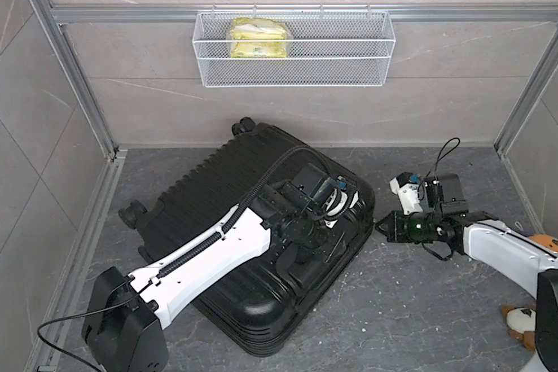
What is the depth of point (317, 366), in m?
0.840
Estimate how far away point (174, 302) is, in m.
0.468
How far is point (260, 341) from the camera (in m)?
0.744
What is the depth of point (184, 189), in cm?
85.8
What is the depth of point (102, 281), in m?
0.461
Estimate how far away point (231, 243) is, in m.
0.520
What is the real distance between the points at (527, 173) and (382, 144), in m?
0.415
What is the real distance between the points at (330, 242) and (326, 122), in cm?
58.7
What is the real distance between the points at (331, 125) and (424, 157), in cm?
28.8
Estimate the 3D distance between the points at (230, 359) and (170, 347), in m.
0.131
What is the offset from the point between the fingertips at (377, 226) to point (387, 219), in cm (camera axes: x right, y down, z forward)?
1.5, -1.9, -3.9
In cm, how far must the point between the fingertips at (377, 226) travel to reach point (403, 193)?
11.1
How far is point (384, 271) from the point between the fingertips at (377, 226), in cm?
11.6
